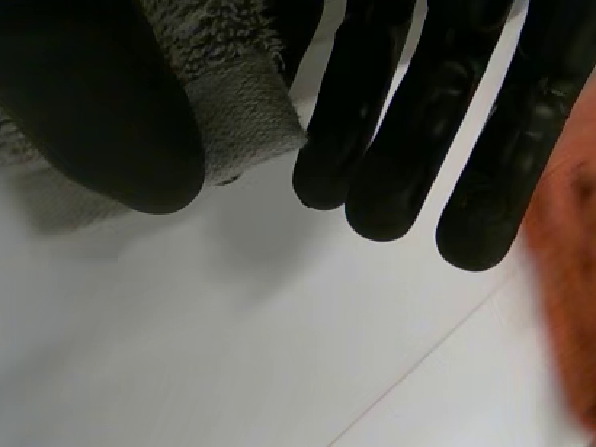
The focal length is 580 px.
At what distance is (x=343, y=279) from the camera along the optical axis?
0.744 feet

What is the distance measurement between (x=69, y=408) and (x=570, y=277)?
0.774 ft

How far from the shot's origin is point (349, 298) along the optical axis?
0.23 meters

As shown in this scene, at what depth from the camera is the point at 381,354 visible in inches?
9.27

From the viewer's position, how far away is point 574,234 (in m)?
0.27

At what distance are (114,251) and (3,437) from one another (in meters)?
0.06

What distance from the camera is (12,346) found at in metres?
0.16

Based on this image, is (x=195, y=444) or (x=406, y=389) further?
(x=406, y=389)

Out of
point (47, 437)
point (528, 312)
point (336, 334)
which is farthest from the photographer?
point (528, 312)

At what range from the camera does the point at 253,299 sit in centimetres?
20.3

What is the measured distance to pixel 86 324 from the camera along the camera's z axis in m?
0.17

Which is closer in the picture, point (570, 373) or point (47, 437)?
point (47, 437)

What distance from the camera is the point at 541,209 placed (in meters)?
0.28

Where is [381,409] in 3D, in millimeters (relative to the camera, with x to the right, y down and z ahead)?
(35, 78, 234)

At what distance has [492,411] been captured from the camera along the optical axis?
0.28 metres

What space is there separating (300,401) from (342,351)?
0.085 feet

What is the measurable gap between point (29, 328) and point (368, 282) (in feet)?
0.42

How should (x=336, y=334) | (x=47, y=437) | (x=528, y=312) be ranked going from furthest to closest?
(x=528, y=312)
(x=336, y=334)
(x=47, y=437)

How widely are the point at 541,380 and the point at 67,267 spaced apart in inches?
9.87

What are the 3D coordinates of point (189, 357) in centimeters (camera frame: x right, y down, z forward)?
(-3.6, 4.5, 19.0)

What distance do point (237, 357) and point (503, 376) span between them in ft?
0.50

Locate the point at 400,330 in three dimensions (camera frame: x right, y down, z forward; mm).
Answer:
(44, 46, 242)
